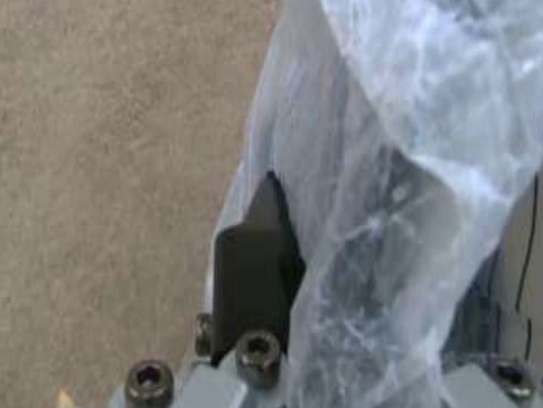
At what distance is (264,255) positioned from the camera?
0.127 m

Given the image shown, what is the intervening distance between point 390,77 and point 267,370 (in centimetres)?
4.4

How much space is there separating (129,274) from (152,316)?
3.1 centimetres

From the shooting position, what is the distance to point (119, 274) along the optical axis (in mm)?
413

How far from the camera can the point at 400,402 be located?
0.284 ft

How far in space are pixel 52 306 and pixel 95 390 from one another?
5.9 cm

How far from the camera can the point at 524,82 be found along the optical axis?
8.4cm

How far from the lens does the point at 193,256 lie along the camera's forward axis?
1.374ft

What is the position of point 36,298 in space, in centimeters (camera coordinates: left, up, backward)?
(18.0, -5.4, -40.5)

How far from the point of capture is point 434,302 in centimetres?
8.6

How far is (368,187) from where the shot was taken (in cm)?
8.8

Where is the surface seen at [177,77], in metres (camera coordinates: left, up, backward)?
(0.077, 0.077, -0.442)

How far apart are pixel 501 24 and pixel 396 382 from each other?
0.044m

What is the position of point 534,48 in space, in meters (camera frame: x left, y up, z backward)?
(-0.039, 0.017, -0.084)

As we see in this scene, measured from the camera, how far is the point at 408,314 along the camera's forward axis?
0.087m

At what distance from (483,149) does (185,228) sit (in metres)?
0.354

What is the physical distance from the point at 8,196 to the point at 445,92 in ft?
1.334

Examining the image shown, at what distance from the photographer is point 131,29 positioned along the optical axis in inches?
17.58
